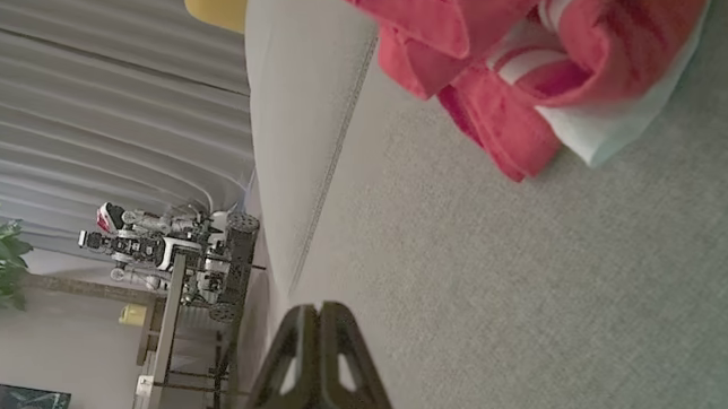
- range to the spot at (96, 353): 3.29 meters
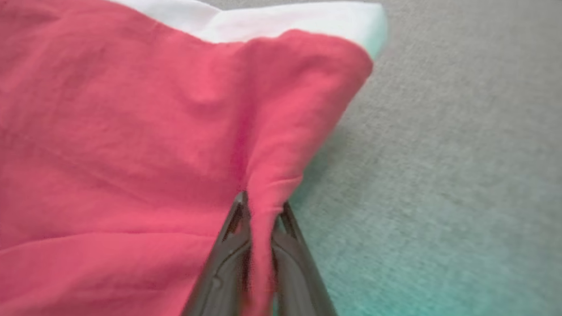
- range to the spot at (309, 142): 0.09 meters
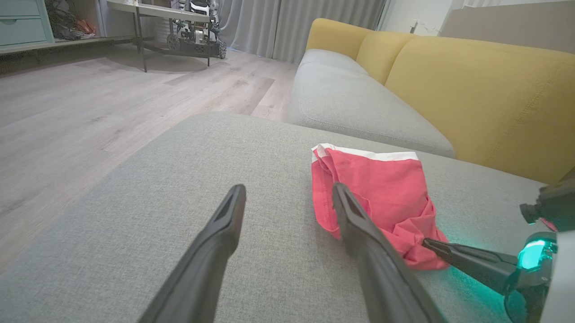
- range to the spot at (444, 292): 0.22 meters
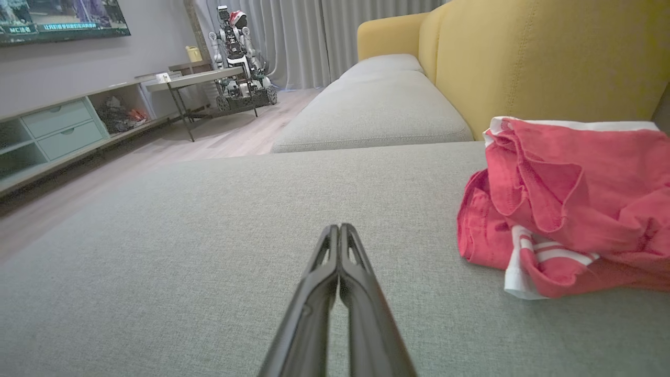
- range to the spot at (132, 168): 1.78 meters
